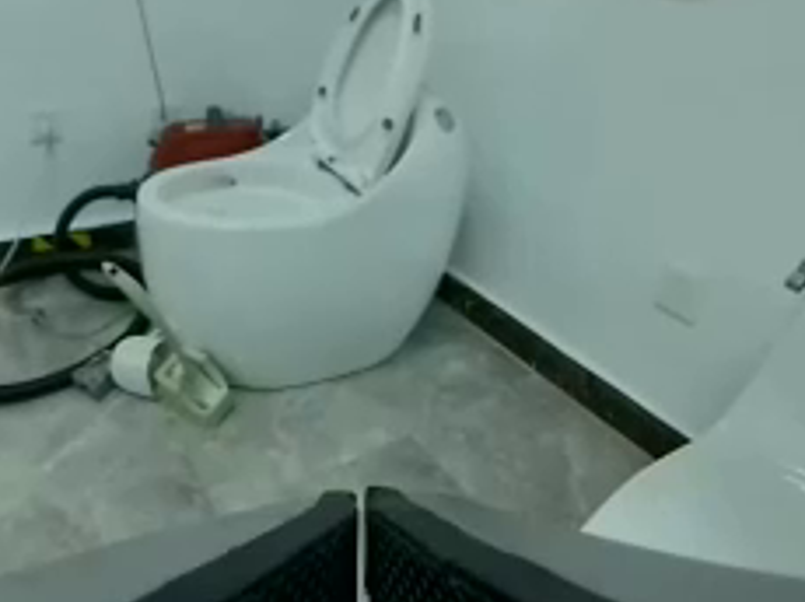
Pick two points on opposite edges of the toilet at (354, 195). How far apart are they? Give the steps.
Real size ≈ 66.1 cm
Opposite edges: (184, 338), (453, 113)
Apparent size = √((453 - 184)² + (338 - 113)²) = 351 px
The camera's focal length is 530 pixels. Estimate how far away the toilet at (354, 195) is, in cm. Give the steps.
Depth = focal length × real size / apparent size = 530 × 66.1 / 351 = 99.8 cm
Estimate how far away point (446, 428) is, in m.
1.019
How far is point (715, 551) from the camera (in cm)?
32.9
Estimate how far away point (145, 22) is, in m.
1.338
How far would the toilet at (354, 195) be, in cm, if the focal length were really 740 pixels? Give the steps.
Depth = focal length × real size / apparent size = 740 × 66.1 / 351 = 139.4 cm
